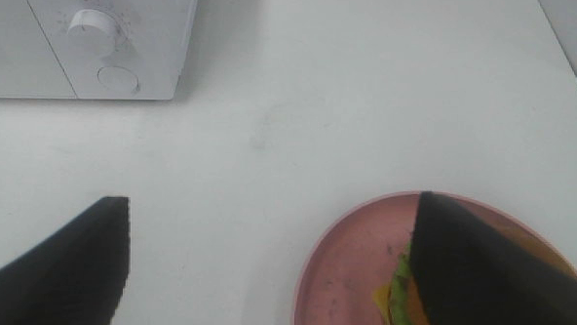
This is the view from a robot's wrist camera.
Where in the image do you see the burger, and how far from the camera (in centimetres)?
400,310, 30 cm
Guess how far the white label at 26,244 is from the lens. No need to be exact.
I can't spot any white label.
What is the current distance between the fingertips and the round pink plate at 344,279? No need to be exact.
roughly 27 cm
